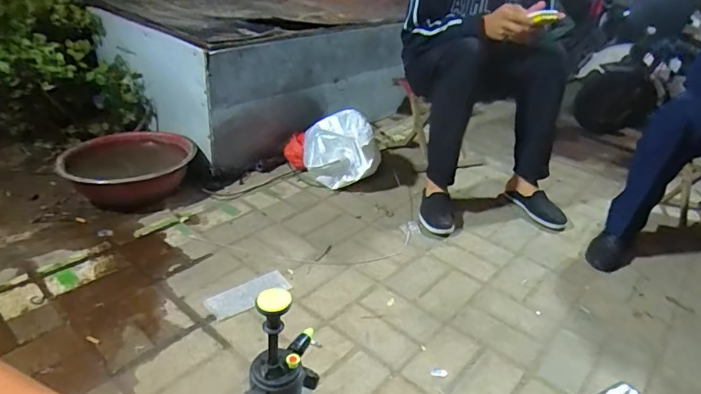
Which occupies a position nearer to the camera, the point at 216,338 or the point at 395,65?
the point at 216,338

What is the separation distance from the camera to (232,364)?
0.943 m

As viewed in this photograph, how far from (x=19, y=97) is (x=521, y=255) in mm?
1756

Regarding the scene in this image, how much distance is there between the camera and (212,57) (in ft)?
4.488

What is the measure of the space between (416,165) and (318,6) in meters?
0.934

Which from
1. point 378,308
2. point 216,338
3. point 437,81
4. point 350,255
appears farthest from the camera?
point 437,81

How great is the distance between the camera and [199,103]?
4.775 feet

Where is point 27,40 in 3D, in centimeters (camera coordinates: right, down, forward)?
(-101.5, -49.2, 144.7)

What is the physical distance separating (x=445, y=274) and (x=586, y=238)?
1.664ft

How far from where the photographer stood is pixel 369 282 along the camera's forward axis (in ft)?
3.817

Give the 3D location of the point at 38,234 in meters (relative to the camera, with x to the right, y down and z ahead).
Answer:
(-0.857, 0.104, 1.267)

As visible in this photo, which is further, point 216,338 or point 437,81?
point 437,81

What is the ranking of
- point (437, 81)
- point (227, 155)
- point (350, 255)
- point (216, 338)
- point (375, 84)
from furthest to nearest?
point (375, 84) → point (227, 155) → point (437, 81) → point (350, 255) → point (216, 338)

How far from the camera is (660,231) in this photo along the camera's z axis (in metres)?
1.440

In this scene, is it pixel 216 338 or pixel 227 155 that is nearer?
pixel 216 338

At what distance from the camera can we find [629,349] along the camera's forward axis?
3.398 ft

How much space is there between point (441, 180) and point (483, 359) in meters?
0.604

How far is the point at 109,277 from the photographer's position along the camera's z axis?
1.125 meters

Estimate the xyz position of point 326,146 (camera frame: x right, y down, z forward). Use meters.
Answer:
(-0.080, -0.167, 1.531)

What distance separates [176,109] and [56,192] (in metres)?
0.454

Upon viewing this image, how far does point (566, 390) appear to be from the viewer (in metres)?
0.921

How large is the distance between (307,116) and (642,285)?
4.111ft

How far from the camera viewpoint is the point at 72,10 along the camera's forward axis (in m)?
1.699
